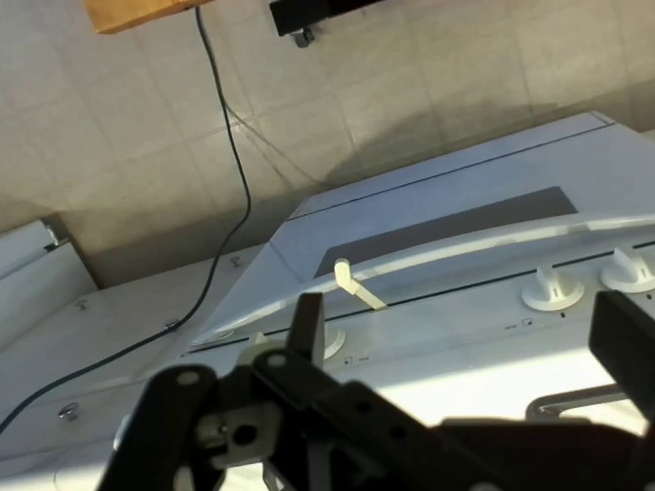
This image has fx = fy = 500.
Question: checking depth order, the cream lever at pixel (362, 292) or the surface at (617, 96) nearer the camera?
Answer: The cream lever at pixel (362, 292).

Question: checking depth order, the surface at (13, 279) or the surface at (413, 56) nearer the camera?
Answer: The surface at (413, 56).

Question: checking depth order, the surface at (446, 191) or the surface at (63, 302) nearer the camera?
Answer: The surface at (446, 191).

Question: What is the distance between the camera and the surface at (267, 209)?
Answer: 1.5 metres.

